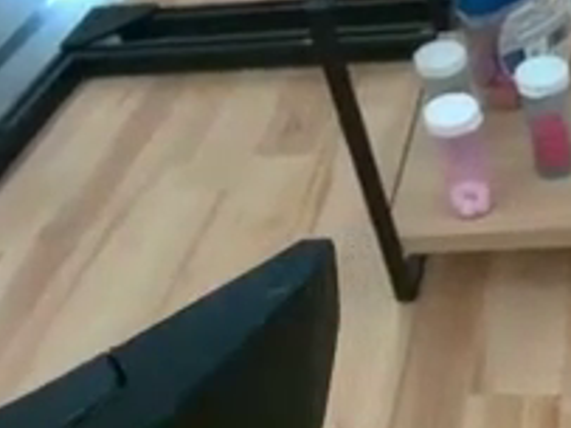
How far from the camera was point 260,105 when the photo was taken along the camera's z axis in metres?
0.677

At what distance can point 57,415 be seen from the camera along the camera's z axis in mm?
71

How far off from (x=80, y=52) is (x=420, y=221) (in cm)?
40.4

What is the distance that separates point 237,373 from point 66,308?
500 mm

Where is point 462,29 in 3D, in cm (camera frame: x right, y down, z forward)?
(9.6, -10.0, 48.6)

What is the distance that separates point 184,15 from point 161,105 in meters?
0.101

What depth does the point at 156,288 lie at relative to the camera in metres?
0.555

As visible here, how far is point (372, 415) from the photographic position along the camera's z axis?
1.453 ft

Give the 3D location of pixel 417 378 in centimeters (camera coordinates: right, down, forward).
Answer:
(6.5, 8.0, 45.0)

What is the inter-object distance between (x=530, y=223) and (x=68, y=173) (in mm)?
354

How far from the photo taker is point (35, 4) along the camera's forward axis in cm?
304.8

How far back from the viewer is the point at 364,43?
67.6 centimetres

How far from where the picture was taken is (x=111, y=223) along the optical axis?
615 millimetres

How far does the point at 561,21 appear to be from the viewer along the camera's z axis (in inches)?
19.07

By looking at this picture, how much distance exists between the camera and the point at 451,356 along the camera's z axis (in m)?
0.453

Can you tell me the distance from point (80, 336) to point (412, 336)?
0.188 meters

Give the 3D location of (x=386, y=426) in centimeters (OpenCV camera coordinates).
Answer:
(4.8, 9.8, 43.5)
